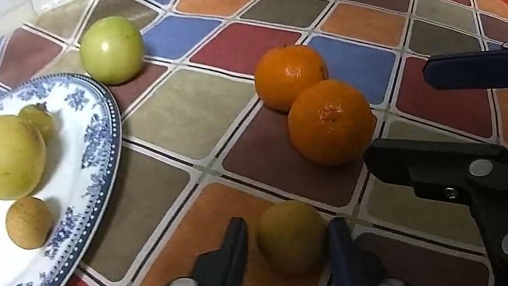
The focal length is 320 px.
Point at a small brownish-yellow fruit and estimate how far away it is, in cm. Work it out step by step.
Location: (291, 227)
Opposite edges: (291, 200), (291, 275)
Span in the image = 275 - 200 = 75 px
Real span: about 2.9 cm
Distance = focal length * real span / span in the image = 320 * 2.9 / 75 = 12.4 cm
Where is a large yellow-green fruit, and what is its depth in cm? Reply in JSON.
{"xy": [17, 152], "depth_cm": 12.5}
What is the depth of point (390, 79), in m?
0.209
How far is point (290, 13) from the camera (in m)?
0.275
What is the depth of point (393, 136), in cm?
17.3
